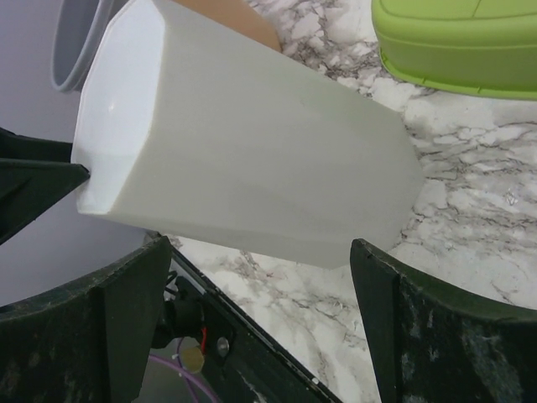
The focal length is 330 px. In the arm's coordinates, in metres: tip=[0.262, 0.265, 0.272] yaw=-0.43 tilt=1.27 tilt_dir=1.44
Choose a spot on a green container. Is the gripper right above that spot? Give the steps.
Green container: at (466, 46)
Going straight down, the gripper lands at: (445, 272)
Gap right in the picture ≈ 0.068 m
Gap up in the picture ≈ 0.182 m
Picture right, in the arm's axes = (cos(yaw), sin(yaw)) = (cos(-0.43), sin(-0.43)) = (0.909, -0.417)
Picture up, in the arm's axes = (-sin(yaw), cos(yaw)) = (0.417, 0.909)
Move = gap right × picture right + gap up × picture up = 0.068 × (0.909, -0.417) + 0.182 × (0.417, 0.909) = (0.138, 0.137) m
New position = tip + move = (0.262, 0.265) + (0.138, 0.137) = (0.400, 0.402) m
Distance to move = √(0.138² + 0.137²) = 0.194 m
Lined up (within 0.02 m)? 0.194 ≥ 0.02, so no
